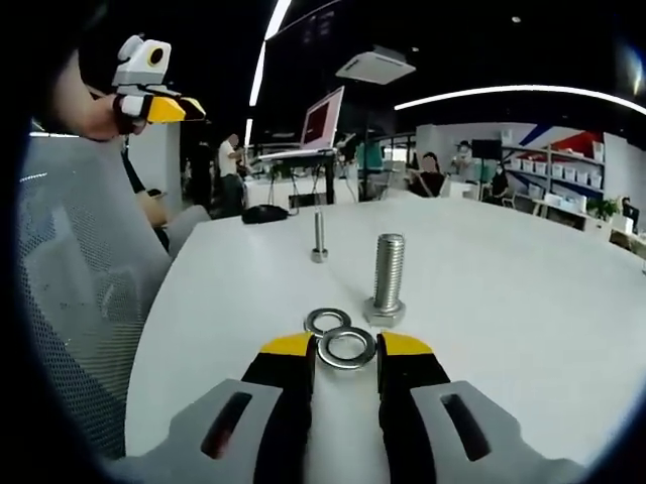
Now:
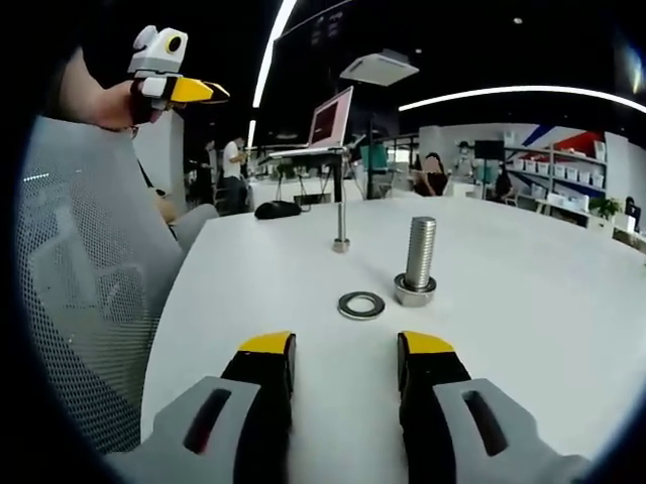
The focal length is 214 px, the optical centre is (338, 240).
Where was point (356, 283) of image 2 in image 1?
[329, 298]
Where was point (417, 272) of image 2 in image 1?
[385, 293]
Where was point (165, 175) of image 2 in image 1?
[160, 175]
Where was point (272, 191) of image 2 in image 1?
[266, 191]
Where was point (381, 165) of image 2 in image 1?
[376, 165]
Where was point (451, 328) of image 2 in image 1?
hidden
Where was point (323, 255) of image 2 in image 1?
[301, 265]
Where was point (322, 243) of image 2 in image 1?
[302, 252]
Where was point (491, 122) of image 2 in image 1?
[488, 121]
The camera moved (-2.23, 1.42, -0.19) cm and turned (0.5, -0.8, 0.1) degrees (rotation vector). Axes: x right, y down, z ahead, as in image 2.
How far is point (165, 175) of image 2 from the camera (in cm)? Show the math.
In image 1: (160, 175)
Lens distortion: too large to triangulate
Depth ≈ 314.7 cm
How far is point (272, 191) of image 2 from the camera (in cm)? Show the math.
In image 1: (266, 191)
Lens distortion: small
Corrected for the turn = (266, 191) rotated by (-0.5, 0.8, -0.1) degrees = (269, 193)
Shift in x = 269 − 272 = -3 px, too small to triangulate
Depth ≈ 188.1 cm
